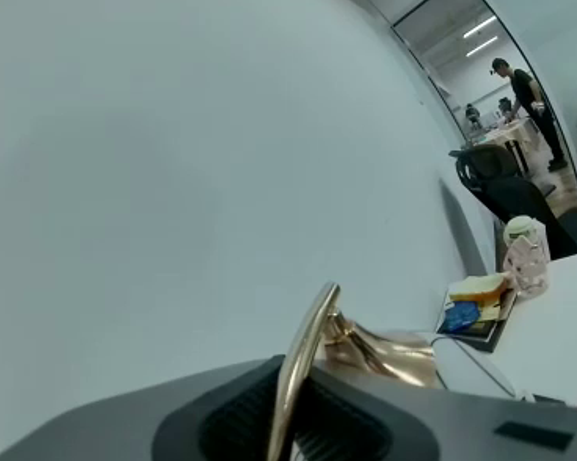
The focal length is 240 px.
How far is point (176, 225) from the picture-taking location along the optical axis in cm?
25.3

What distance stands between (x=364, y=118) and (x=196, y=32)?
49.1 centimetres

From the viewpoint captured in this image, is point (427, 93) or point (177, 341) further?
point (427, 93)

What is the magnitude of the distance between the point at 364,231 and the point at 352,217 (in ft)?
0.138

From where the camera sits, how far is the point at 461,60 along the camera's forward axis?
4710mm

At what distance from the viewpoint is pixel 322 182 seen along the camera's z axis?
1.409ft

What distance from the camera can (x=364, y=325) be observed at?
0.389 m

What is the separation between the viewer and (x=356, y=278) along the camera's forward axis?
0.410 m

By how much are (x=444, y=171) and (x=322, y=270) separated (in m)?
1.067

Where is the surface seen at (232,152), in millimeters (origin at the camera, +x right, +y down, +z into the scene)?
(-80, -113, 329)

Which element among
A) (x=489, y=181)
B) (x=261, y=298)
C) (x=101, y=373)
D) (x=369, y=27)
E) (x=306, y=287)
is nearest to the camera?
(x=101, y=373)

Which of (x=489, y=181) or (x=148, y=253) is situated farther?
(x=489, y=181)

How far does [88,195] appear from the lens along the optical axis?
7.93 inches

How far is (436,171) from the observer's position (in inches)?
37.64

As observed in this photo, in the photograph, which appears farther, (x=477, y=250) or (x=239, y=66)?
(x=477, y=250)

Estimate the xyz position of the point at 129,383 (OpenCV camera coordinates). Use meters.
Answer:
(-0.152, 0.147, 0.175)

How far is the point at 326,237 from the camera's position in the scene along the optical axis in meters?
0.393

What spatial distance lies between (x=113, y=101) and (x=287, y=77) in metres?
0.368

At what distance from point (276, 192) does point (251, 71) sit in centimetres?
26.5

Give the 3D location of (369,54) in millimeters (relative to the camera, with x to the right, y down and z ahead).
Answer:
(396, -860, 973)

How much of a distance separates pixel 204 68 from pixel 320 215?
0.323 meters

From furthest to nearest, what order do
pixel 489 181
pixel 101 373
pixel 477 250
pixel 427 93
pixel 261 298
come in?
pixel 427 93, pixel 477 250, pixel 489 181, pixel 261 298, pixel 101 373

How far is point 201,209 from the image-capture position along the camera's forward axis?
27.7 centimetres
